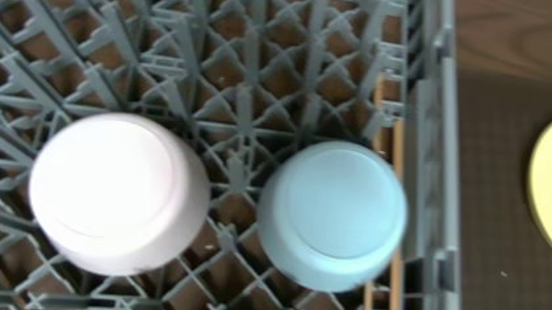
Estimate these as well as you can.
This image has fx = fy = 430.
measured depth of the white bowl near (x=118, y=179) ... 280 mm
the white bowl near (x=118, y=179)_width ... 111 mm
